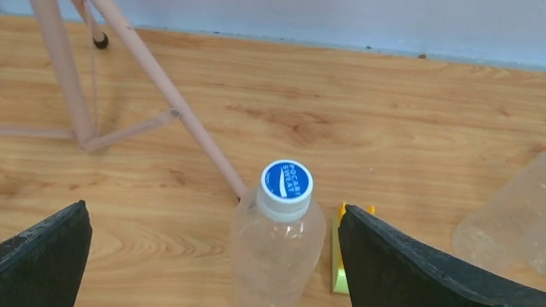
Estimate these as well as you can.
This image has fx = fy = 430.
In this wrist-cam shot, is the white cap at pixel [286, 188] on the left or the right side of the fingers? right
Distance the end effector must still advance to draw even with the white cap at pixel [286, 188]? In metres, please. 0.059 meters
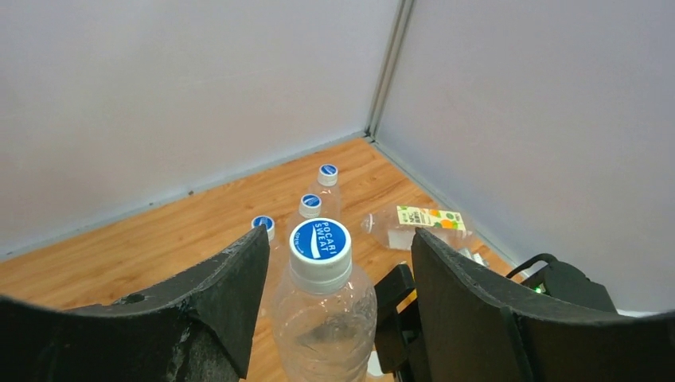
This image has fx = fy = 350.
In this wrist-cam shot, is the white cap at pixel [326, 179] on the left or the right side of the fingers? left
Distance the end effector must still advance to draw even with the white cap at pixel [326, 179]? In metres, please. 0.278 meters
